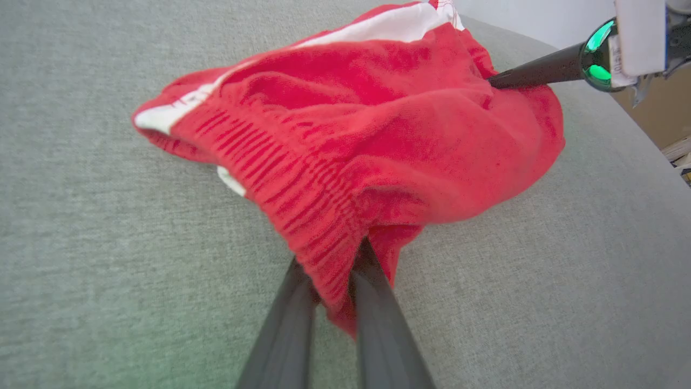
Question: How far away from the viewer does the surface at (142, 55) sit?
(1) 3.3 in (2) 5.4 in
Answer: 2

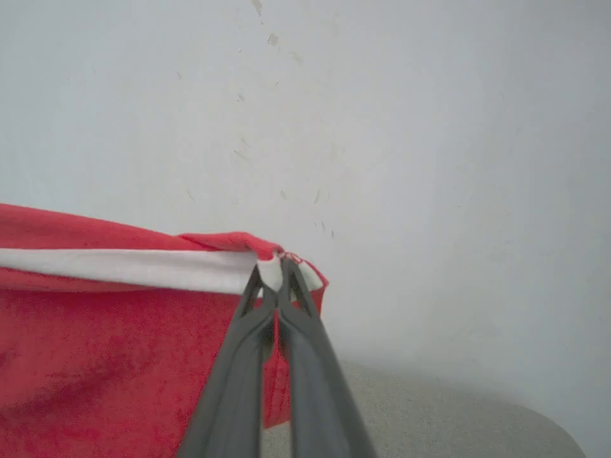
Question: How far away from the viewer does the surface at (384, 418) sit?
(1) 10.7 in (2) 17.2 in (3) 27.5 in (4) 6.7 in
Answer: 2

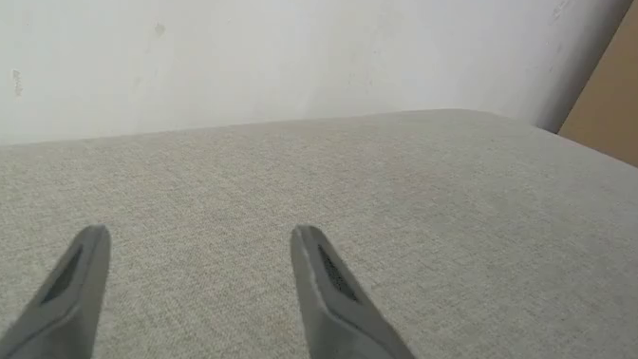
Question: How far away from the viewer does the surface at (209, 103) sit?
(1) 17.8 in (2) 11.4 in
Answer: 1

